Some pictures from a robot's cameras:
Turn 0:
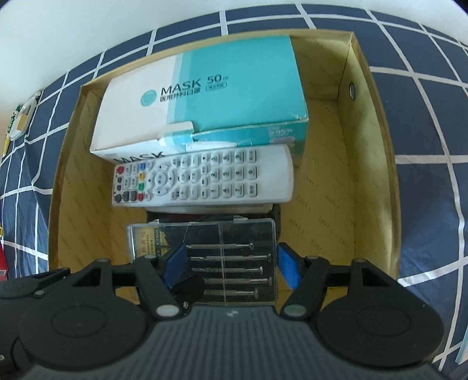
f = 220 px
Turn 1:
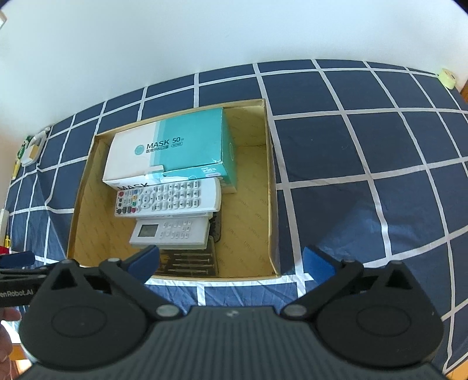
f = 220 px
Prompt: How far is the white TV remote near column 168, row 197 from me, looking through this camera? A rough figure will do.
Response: 30 cm

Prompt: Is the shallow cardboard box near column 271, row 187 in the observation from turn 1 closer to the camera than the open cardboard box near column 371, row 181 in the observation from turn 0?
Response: No

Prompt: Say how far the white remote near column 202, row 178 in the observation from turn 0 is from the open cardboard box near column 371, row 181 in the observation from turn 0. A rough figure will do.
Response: 14 cm

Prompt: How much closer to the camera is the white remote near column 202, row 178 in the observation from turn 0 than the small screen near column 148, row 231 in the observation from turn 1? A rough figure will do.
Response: 13 cm

